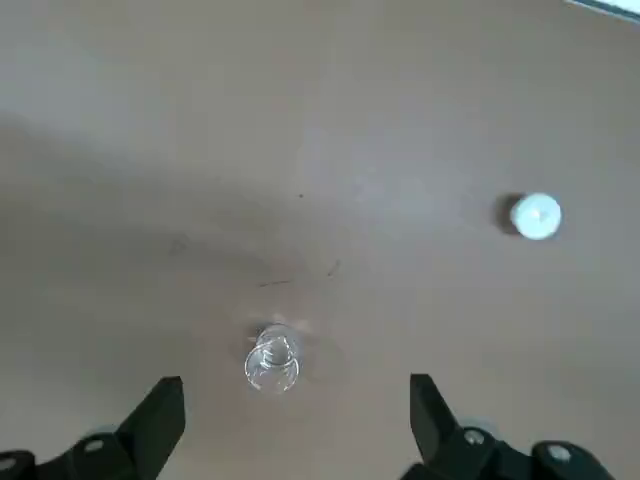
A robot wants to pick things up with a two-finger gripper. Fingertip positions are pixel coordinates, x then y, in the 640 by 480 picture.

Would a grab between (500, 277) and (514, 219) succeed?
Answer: No

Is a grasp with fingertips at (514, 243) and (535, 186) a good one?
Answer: Yes

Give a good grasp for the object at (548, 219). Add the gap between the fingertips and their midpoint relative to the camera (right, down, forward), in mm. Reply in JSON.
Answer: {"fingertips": [[520, 245], [529, 186]], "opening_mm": 71, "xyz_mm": [244, -31, 461]}

